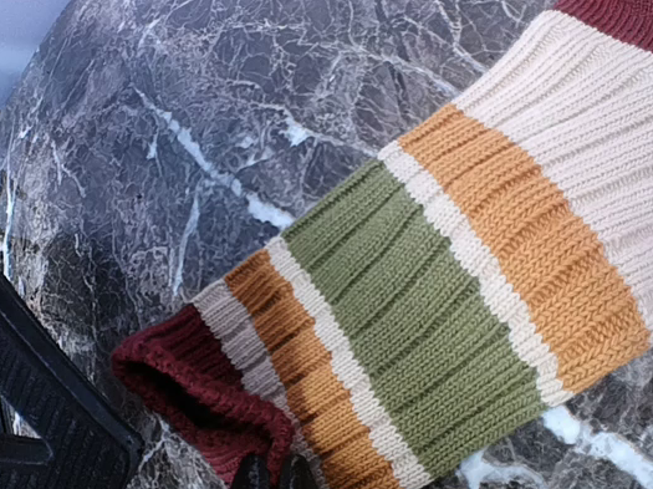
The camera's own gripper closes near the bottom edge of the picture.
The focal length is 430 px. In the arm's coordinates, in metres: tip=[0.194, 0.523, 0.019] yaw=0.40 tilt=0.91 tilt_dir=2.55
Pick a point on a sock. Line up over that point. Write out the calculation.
Sock: pixel (493, 265)
Spot straight below the gripper: (274, 473)
Offset right in the picture ≈ 0.053 m
Offset up in the picture ≈ 0.044 m
Picture right, in the arm's axes = (cos(yaw), sin(yaw)) = (cos(0.40), sin(0.40)) = (0.921, 0.389)
Picture up, in the arm's axes = (-sin(yaw), cos(yaw)) = (-0.389, 0.921)
Move = offset right · picture right + offset up · picture up = 0.053 · (0.921, 0.389) + 0.044 · (-0.389, 0.921) = (0.032, 0.061) m
Target = tip + move = (0.194, 0.523) + (0.032, 0.061) = (0.226, 0.584) m
Length of the move = √(0.032² + 0.061²) = 0.069 m
Lined up to begin with (within 0.02 m)? 0.069 ≥ 0.02, so no
